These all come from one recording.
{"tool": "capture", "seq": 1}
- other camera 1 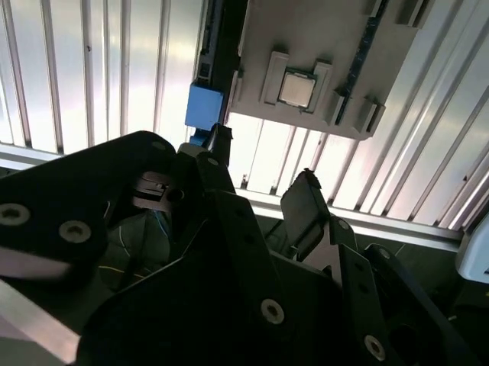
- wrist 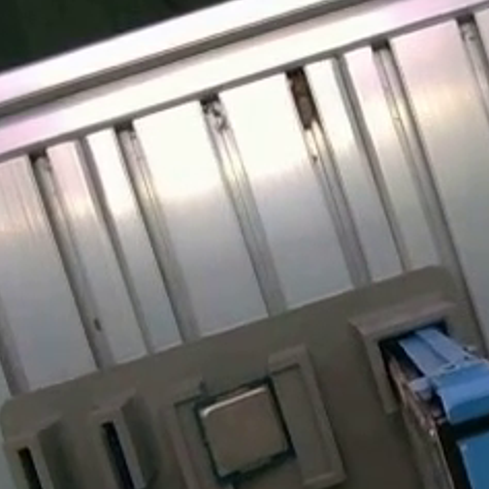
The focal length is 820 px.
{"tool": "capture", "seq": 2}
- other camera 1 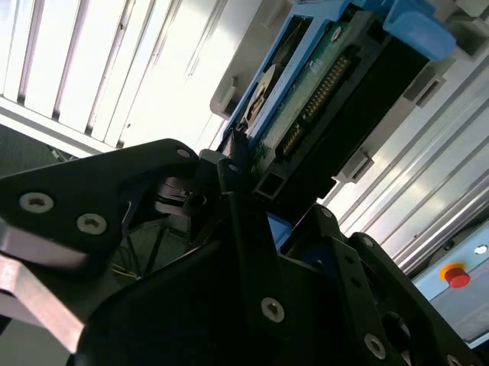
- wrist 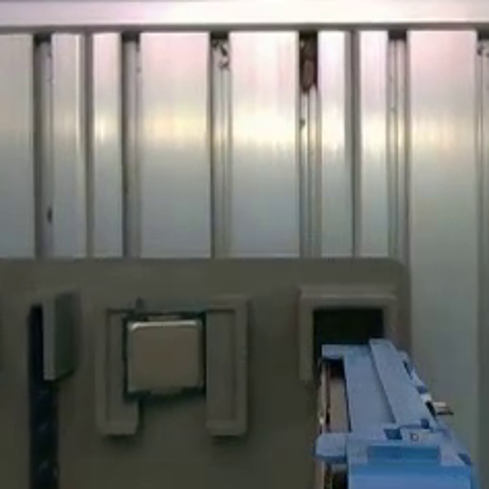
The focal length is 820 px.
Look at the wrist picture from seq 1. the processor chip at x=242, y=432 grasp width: 0.033 m.
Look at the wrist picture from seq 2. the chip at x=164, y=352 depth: 0.351 m.
